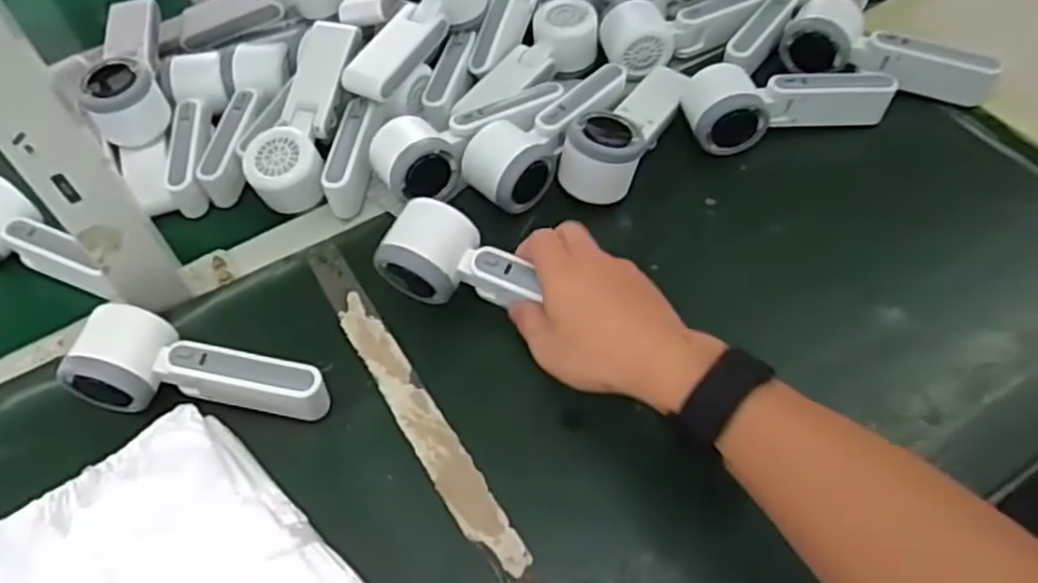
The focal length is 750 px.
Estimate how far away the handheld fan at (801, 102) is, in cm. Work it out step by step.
Opposite edges: (687, 123), (894, 79)
True span ≈ 17.5 cm
Span in the image = √((894 − 687)² + (123 − 79)²) = 212 px
Distance from the camera = focal length × true span ÷ span in the image = 750 × 17.5 ÷ 212 = 61.9 cm
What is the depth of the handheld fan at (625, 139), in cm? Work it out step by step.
Opposite edges: (663, 66), (582, 202)
True span ≈ 13.1 cm
Span in the image = √((663 − 582)² + (202 − 66)²) = 158 px
Distance from the camera = focal length × true span ÷ span in the image = 750 × 13.1 ÷ 158 = 62.2 cm
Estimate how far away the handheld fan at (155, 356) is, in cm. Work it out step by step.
Opposite edges: (78, 332), (326, 416)
True span ≈ 17.0 cm
Span in the image = √((326 − 78)² + (416 − 332)²) = 262 px
Distance from the camera = focal length × true span ÷ span in the image = 750 × 17.0 ÷ 262 = 48.7 cm
